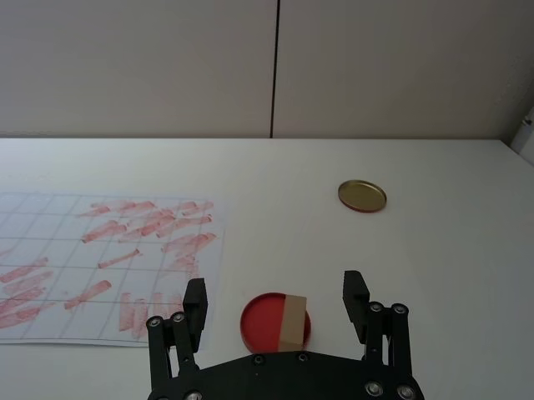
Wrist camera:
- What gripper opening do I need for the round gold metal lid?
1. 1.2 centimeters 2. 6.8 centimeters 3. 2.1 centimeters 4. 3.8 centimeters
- 2
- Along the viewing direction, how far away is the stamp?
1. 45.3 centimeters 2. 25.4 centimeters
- 2
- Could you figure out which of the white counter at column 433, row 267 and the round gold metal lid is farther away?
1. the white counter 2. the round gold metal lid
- 2
